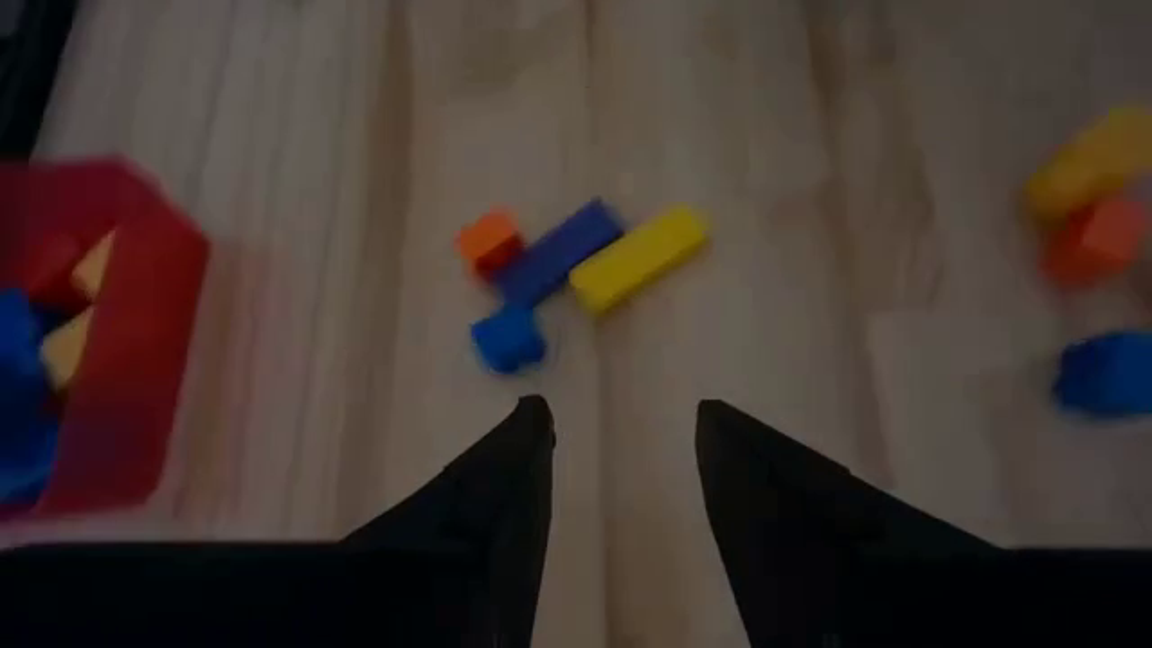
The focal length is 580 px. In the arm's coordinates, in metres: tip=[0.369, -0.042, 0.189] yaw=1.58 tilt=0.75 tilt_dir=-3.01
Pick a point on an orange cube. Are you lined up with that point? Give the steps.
Orange cube: at (1093, 249)
Going straight down, the gripper lands at: (646, 515)
Error right in the image ~ 0.212 m
Error up in the image ~ 0.110 m
Image right, in the arm's axes = (cos(yaw), sin(yaw)) = (cos(1.58), sin(1.58)) = (-0.009, 1.000)
Image up, in the arm's axes = (-sin(yaw), cos(yaw)) = (-1.000, -0.009)
Move = error right * image right + error up * image up = 0.212 * (-0.009, 1.000) + 0.110 * (-1.000, -0.009) = (-0.112, 0.211) m
Target = tip + move = (0.369, -0.042) + (-0.112, 0.211) = (0.257, 0.169) m
Length of the move = sqrt((-0.112)**2 + 0.211**2) = 0.239 m
Lined up (within 0.02 m)? 0.239 >= 0.02, so no
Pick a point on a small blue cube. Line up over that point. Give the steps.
Small blue cube: at (506, 333)
Going straight down, the gripper lands at: (646, 515)
Error right in the image ~ -0.063 m
Error up in the image ~ 0.083 m
Image right, in the arm's axes = (cos(yaw), sin(yaw)) = (cos(1.58), sin(1.58)) = (-0.009, 1.000)
Image up, in the arm's axes = (-sin(yaw), cos(yaw)) = (-1.000, -0.009)
Move = error right * image right + error up * image up = -0.063 * (-0.009, 1.000) + 0.083 * (-1.000, -0.009) = (-0.082, -0.064) m
Target = tip + move = (0.369, -0.042) + (-0.082, -0.064) = (0.287, -0.106) m
Length of the move = sqrt((-0.082)**2 + (-0.064)**2) = 0.104 m
Lined up already (within 0.02 m)? 0.104 >= 0.02, so no
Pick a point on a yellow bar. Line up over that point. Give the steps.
Yellow bar: at (670, 236)
Going straight down, the gripper lands at: (646, 515)
Error right in the image ~ 0.019 m
Error up in the image ~ 0.138 m
Image right, in the arm's axes = (cos(yaw), sin(yaw)) = (cos(1.58), sin(1.58)) = (-0.009, 1.000)
Image up, in the arm's axes = (-sin(yaw), cos(yaw)) = (-1.000, -0.009)
Move = error right * image right + error up * image up = 0.019 * (-0.009, 1.000) + 0.138 * (-1.000, -0.009) = (-0.138, 0.018) m
Target = tip + move = (0.369, -0.042) + (-0.138, 0.018) = (0.231, -0.024) m
Length of the move = sqrt((-0.138)**2 + 0.018**2) = 0.139 m
Lined up already (within 0.02 m)? 0.139 >= 0.02, so no
